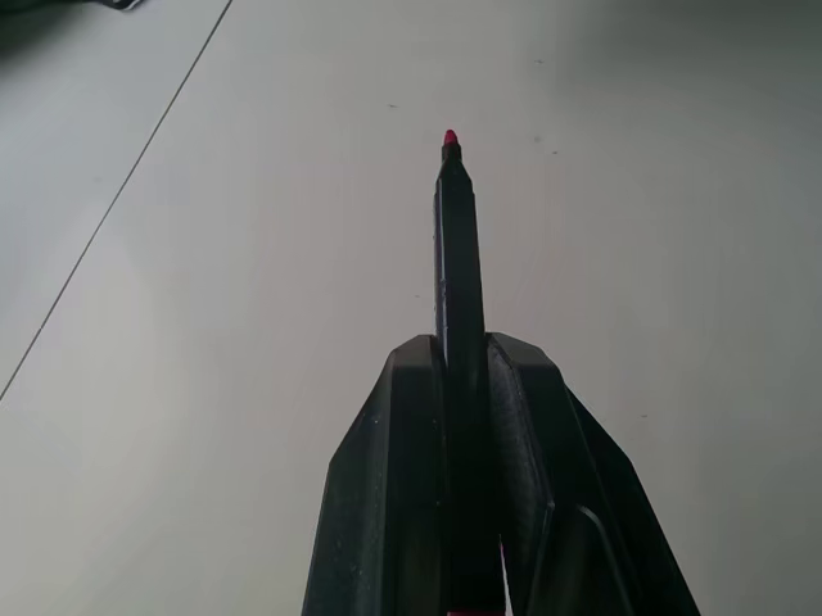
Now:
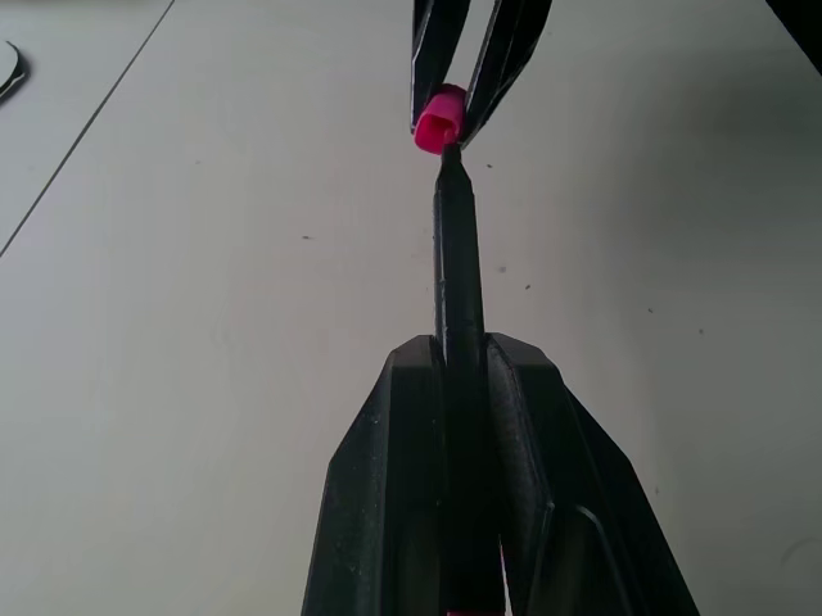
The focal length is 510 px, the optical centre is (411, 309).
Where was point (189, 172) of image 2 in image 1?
[300, 47]
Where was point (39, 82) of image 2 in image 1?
out of view
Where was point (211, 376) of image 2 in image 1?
[314, 189]
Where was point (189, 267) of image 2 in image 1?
[300, 116]
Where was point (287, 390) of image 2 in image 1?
[366, 202]
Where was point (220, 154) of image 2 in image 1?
[324, 35]
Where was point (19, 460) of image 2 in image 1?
[189, 227]
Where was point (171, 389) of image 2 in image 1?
[287, 194]
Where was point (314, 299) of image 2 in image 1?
[390, 145]
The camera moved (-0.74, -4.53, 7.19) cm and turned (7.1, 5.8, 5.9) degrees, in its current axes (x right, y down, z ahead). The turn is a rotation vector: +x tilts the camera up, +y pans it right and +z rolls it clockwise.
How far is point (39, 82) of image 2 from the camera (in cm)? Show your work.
Match in image 1: out of view, so can't triangulate
Estimated depth ~ 27.1 cm
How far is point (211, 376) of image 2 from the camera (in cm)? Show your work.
Match in image 1: (314, 189)
Lens distortion: small
Corrected for the turn = (314, 189) rotated by (-7.1, -5.8, -5.9) degrees = (253, 265)
Disparity in y = 265 - 376 = -111 px
Pixels from centre = 265 - 309 = -44 px
Depth = (focal length * move down - pixels from centre * move ahead) / disparity = (510 * (-4.53) - (-44) * 7.19) / (-111) = (-2310.3 - (-316.36)) / (-111) = -1993.94 / (-111) = 18.0 cm
